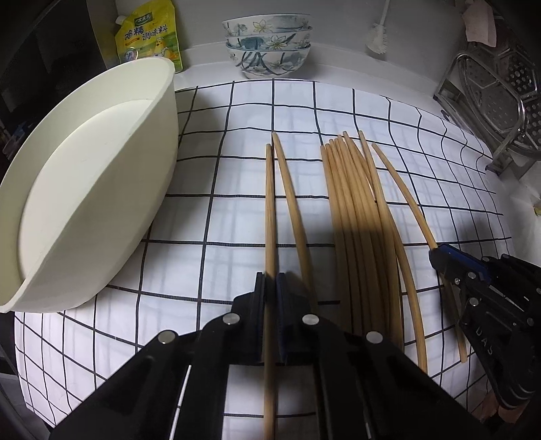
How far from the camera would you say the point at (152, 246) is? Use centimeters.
13.4 cm

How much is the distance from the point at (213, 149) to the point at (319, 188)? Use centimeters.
9.9 cm

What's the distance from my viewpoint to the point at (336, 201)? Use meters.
0.152 m

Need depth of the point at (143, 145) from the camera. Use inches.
3.5 in

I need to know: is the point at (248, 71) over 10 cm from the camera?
Yes

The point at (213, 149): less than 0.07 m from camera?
No

